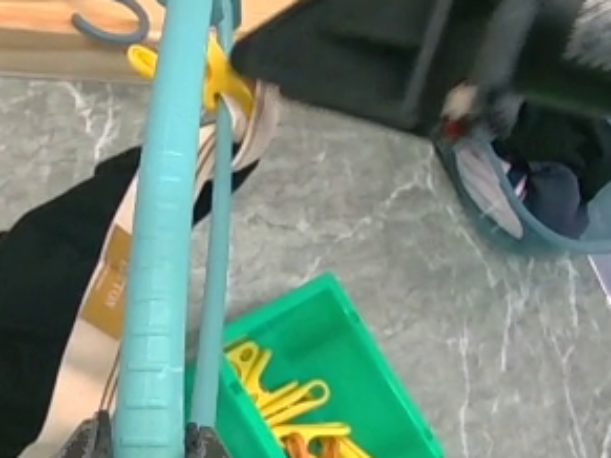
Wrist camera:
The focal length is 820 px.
**How far does the camera sit from pixel <572, 293>?**
838 millimeters.

**Distance of pixel <525, 22> relative to pixel <246, 377>?**
330 millimeters.

**How far is pixel <276, 274> to pixel <303, 387>?**
108 millimeters.

**Between pixel <246, 377> and pixel <500, 316>, how much farther out is the latter?**
210 millimeters.

